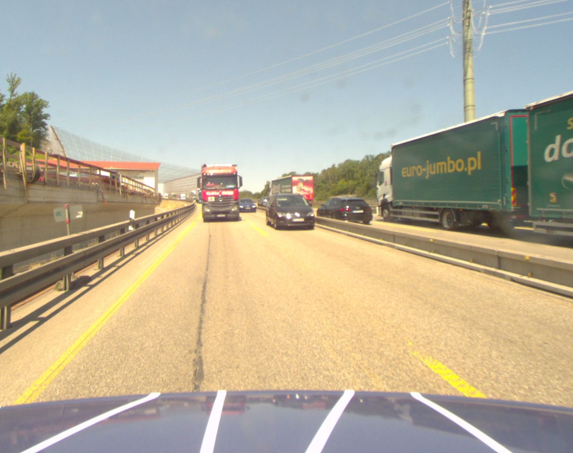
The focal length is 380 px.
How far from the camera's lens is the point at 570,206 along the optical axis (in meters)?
11.0

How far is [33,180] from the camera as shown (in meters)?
13.3

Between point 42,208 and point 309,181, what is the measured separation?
1259 inches

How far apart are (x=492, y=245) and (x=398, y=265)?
501 centimetres

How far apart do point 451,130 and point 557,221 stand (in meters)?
4.92

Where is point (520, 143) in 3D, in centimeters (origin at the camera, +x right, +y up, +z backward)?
(668, 251, -1239)

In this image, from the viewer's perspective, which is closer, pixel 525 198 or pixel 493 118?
pixel 525 198

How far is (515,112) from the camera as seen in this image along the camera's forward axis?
12.4m

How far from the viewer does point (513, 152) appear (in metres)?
12.5

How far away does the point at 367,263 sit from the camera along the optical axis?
9818 millimetres

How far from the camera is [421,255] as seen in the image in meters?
10.0

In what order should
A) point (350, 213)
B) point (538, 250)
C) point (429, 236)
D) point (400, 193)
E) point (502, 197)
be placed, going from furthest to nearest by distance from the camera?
point (400, 193) → point (350, 213) → point (429, 236) → point (502, 197) → point (538, 250)

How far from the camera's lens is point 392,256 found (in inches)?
430

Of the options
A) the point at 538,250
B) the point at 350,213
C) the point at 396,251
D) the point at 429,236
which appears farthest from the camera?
the point at 350,213

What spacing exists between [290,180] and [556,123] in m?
34.9

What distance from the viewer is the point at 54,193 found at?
16.1 metres

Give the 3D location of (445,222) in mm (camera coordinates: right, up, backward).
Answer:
(6494, 245, -17527)

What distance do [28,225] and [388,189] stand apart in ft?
59.2

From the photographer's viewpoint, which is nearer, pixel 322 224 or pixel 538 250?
pixel 538 250

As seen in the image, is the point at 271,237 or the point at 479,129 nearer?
the point at 479,129

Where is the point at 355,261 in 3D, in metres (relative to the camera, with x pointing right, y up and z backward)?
(1.60, -0.86, -9.97)

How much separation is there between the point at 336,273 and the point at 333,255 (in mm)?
2381

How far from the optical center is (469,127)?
14.4 m
